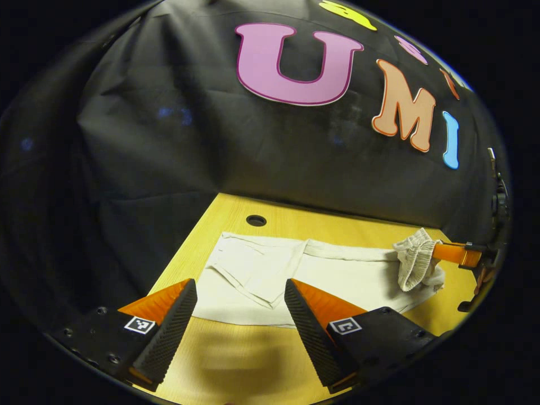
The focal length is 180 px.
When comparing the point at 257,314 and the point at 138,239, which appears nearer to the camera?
the point at 257,314

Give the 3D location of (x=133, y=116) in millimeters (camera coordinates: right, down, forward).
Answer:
(-345, -264, 320)

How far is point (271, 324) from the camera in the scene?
21.5 cm

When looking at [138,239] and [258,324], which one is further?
[138,239]

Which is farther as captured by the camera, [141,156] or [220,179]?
[220,179]

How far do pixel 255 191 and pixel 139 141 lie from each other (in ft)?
1.25

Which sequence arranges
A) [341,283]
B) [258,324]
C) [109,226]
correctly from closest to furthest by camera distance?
[258,324] → [341,283] → [109,226]

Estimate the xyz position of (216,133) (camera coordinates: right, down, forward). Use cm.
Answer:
(-13.9, -21.5, 43.8)

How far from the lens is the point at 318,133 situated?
432 millimetres

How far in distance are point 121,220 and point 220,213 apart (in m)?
0.33

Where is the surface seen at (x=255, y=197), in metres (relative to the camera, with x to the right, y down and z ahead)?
(-0.046, -0.017, 0.575)

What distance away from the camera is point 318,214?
57.7 cm

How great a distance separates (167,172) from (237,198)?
0.794 ft

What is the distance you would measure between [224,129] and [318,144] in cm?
25.5

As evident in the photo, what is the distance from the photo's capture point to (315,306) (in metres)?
0.10

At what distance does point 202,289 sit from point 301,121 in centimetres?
47.5

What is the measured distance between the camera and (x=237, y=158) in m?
0.49

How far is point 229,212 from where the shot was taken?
19.64 inches

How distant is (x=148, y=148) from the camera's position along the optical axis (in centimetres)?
38.2

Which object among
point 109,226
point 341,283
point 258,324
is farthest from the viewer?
point 109,226

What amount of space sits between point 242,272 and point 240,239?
106 mm

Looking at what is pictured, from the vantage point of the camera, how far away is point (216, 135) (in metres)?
0.44

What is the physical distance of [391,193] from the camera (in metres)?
0.52
